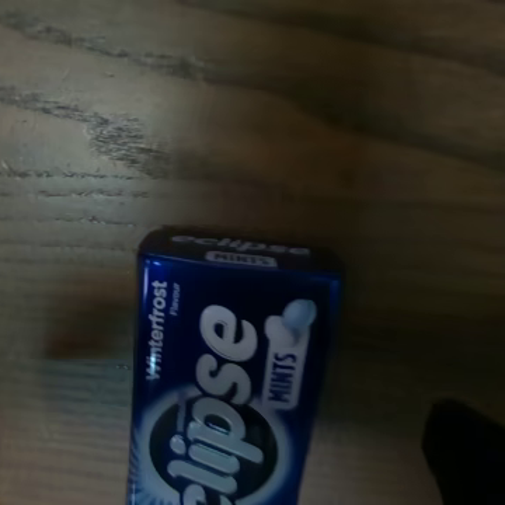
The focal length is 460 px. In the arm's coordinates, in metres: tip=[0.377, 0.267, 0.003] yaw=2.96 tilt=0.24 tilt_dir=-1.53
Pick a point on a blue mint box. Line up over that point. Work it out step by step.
Blue mint box: at (234, 371)
Spot straight below the gripper: (216, 397)
Gap right in the picture: about 0.003 m
Gap up in the picture: about 0.011 m
Picture right, in the arm's axes = (cos(yaw), sin(yaw)) = (cos(2.96), sin(2.96)) = (-0.984, 0.181)
Picture up, in the arm's axes = (-sin(yaw), cos(yaw)) = (-0.181, -0.984)
Move = gap right * picture right + gap up * picture up = 0.003 * (-0.984, 0.181) + 0.011 * (-0.181, -0.984) = (-0.005, -0.010) m
Target = tip + move = (0.377, 0.267) + (-0.005, -0.010) = (0.372, 0.257) m
Length of the move = sqrt((-0.005)^2 + (-0.010)^2) = 0.011 m
Lined up before moving (within 0.02 m)? 0.011 < 0.02, so yes
